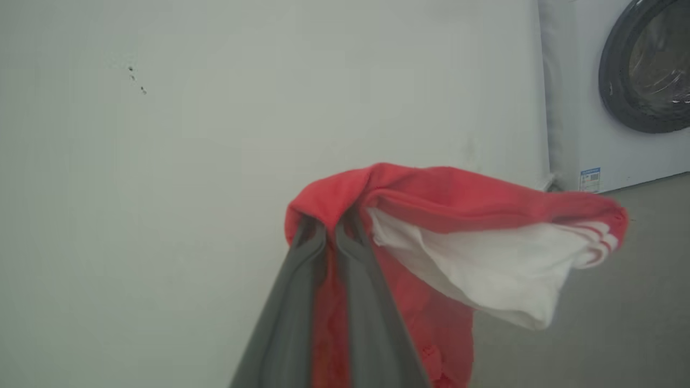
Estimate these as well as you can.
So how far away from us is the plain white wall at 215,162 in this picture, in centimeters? 47.1 cm
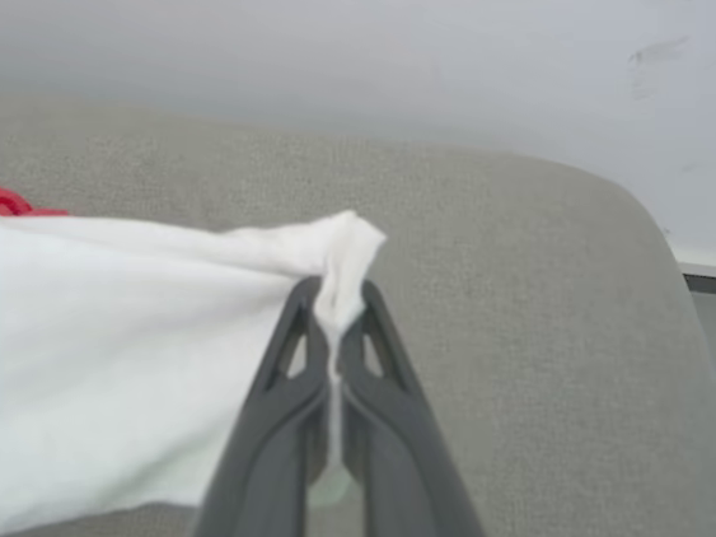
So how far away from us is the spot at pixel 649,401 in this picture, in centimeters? 40.2 cm
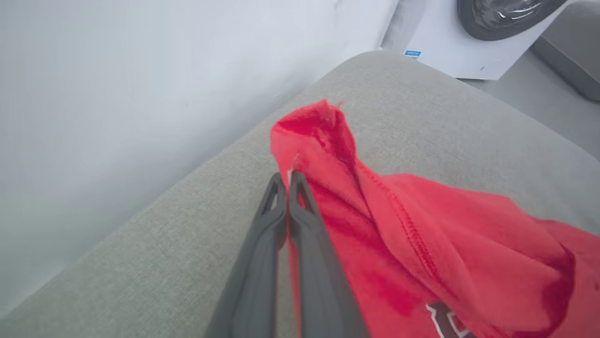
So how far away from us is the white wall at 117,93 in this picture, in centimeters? 25.7 cm
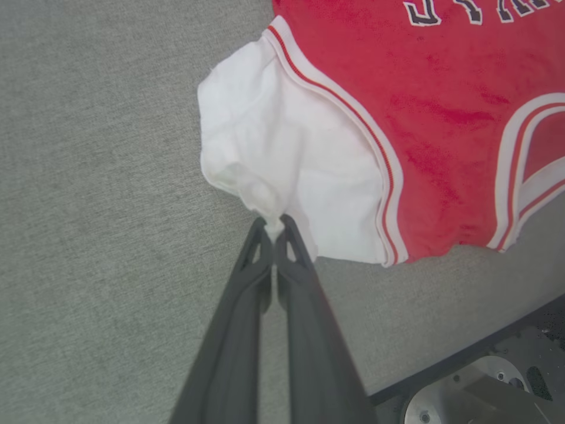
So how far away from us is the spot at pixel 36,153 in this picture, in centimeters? 16.3 cm
